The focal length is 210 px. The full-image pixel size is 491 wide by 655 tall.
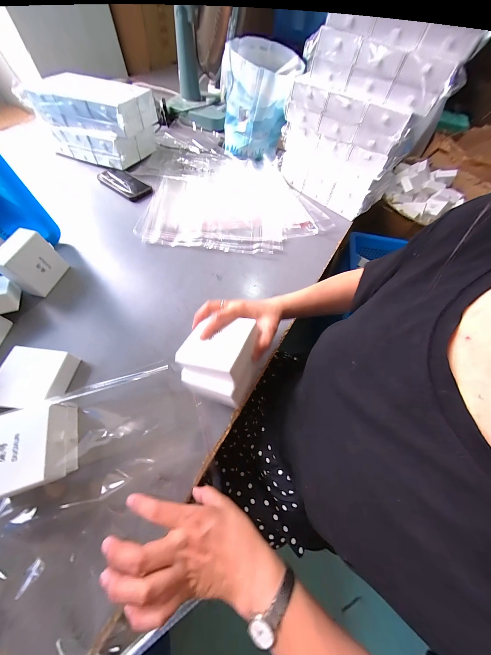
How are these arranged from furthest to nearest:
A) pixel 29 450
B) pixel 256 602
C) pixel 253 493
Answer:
pixel 253 493 → pixel 29 450 → pixel 256 602

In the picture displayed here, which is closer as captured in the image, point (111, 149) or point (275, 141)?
point (111, 149)

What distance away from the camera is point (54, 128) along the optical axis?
0.647 metres

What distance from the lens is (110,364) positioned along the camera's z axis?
0.452 m

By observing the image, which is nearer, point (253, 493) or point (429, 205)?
point (253, 493)

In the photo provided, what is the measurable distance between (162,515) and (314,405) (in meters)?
0.199

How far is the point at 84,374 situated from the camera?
0.377 metres

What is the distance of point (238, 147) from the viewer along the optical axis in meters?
0.731

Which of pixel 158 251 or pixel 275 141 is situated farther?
pixel 275 141

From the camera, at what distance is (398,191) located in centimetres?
117.4

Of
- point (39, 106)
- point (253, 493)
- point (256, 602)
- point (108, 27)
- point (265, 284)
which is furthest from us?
point (108, 27)

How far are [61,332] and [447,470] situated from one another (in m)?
0.609

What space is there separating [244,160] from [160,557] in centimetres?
96.6

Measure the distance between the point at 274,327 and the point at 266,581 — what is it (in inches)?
10.75

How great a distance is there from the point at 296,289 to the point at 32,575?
60.9cm

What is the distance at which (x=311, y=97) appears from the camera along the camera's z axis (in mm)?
538

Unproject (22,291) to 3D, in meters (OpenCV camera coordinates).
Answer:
(-0.468, -0.076, 0.448)

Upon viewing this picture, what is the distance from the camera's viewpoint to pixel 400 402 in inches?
6.19

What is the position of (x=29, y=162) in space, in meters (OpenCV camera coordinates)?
(-0.809, -0.618, 0.801)

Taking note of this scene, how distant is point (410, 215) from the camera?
3.667 feet

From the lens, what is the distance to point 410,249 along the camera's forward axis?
22.4 centimetres

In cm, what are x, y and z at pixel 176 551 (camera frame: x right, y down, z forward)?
(-6.8, 22.0, 21.0)

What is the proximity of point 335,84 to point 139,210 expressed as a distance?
0.591 meters
